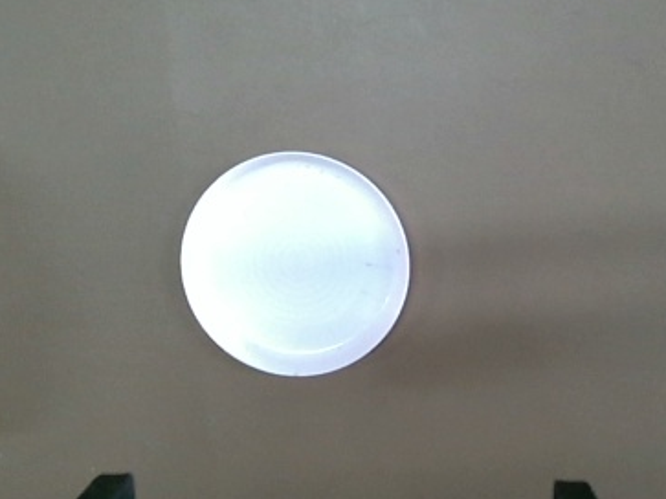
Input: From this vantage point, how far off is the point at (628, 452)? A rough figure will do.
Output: That's 59cm.
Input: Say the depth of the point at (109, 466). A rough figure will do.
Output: 65cm or so.
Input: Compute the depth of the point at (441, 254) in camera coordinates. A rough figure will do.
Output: Its depth is about 58cm.
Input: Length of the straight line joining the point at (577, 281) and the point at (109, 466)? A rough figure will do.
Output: Looks like 44cm.
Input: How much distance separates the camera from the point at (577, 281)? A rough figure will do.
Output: The camera is 57cm from the point at (577, 281).
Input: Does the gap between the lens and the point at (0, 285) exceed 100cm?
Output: no
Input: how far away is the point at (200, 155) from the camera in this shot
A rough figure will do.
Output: I'd say 59cm.
